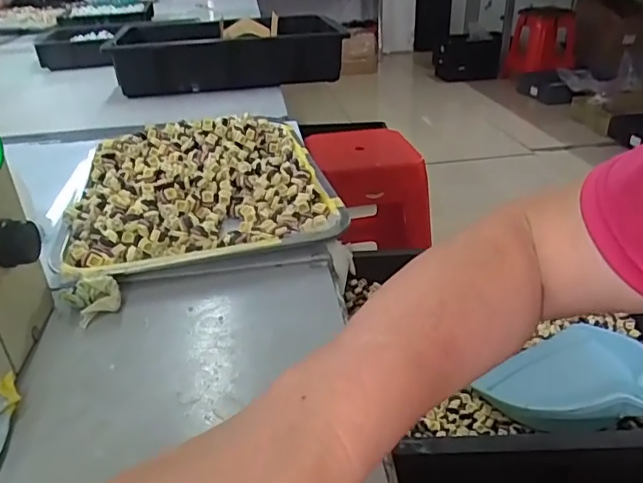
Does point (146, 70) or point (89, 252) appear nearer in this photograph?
point (89, 252)

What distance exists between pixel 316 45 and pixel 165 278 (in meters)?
0.671

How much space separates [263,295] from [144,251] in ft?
0.410

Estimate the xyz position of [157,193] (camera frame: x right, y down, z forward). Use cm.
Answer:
(-16.1, -4.7, 52.0)

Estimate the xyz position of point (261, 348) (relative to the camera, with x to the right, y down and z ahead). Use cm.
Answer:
(-4.2, 7.6, 37.7)

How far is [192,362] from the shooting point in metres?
0.366

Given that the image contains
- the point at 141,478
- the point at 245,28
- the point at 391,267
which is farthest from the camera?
the point at 245,28

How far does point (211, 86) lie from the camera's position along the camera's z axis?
3.574 ft

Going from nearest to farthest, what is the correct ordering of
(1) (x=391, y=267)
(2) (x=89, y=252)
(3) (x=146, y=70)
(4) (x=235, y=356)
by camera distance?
(4) (x=235, y=356) < (2) (x=89, y=252) < (1) (x=391, y=267) < (3) (x=146, y=70)

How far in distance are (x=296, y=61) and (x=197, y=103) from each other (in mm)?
215

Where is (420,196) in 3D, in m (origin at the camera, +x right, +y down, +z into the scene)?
(0.261, -0.120, 1.405)

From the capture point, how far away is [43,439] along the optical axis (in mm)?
313

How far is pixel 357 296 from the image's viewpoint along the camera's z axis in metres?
0.874

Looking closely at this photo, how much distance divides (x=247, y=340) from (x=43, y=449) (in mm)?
140

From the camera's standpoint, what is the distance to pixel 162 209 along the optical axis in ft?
1.642

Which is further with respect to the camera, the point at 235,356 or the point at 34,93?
the point at 34,93

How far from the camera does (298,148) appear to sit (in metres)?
0.655

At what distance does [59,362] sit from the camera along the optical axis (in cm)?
36.6

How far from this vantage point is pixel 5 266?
35.1 centimetres

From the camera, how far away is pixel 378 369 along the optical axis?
0.219 m

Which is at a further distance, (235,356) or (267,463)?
(235,356)

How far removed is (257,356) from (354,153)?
4.150 ft

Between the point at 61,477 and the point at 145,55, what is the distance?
2.872 ft
